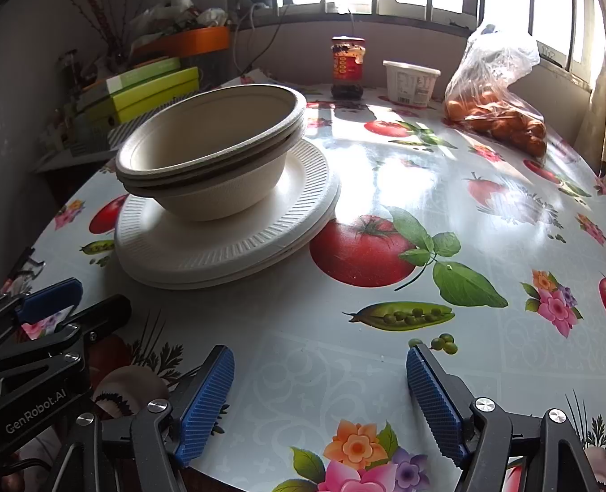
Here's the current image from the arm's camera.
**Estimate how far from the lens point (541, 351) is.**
10.3 cm.

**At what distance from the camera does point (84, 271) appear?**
17.6 cm.

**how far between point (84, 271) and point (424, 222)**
27.6 cm.

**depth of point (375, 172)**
24.6 cm.

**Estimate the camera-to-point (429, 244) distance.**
17.2 cm.

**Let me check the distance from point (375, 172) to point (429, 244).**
10.2 cm.

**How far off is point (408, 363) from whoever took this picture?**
10.6 cm.

